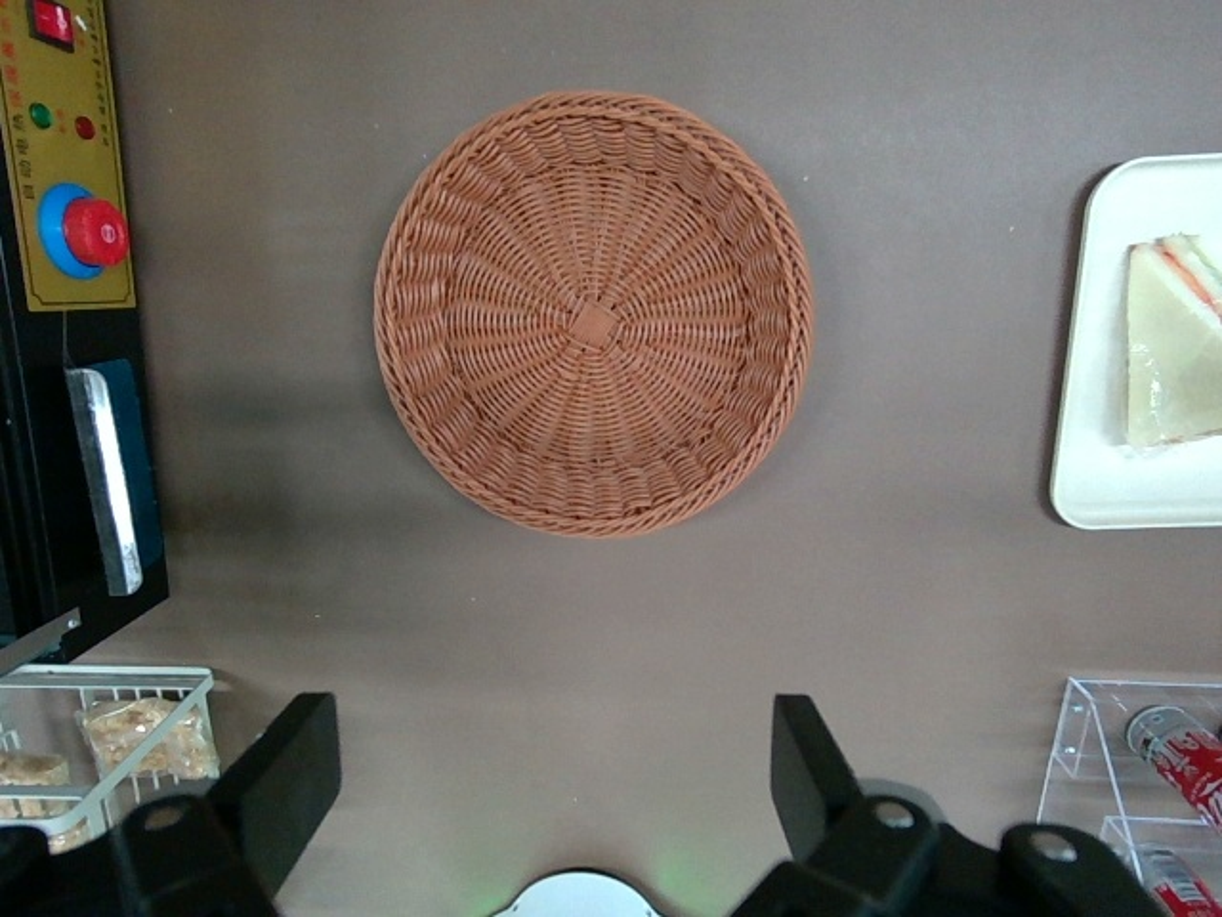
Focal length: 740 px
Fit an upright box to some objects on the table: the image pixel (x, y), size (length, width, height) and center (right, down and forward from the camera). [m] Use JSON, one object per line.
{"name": "round wicker basket", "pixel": [594, 316], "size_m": [0.282, 0.281, 0.058], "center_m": [-0.012, -0.092, 0.518]}

